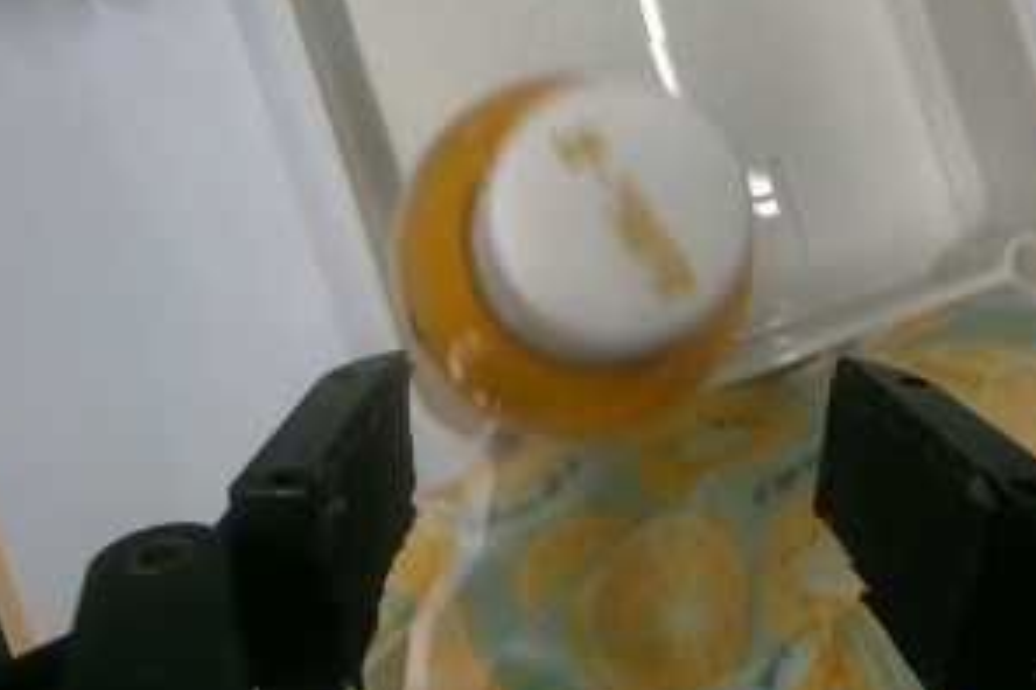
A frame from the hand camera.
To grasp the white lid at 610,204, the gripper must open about 3.1 cm.
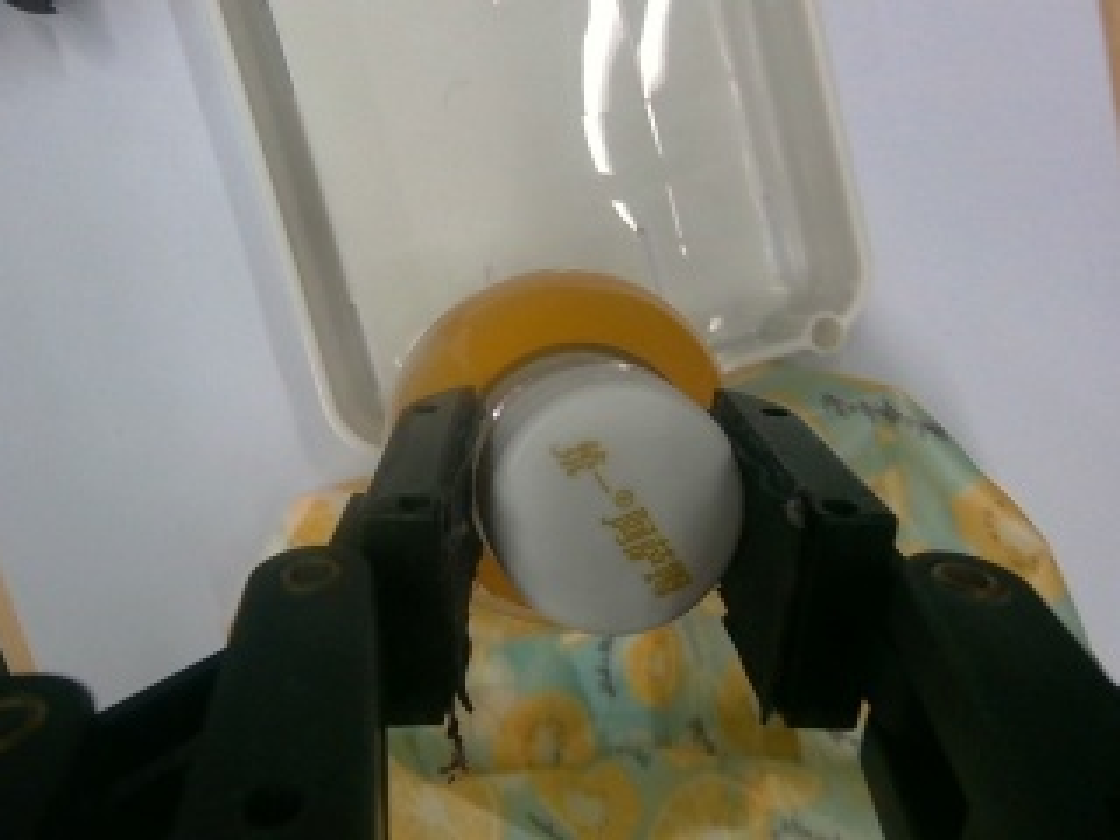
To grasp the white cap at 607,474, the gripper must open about 3.1 cm.
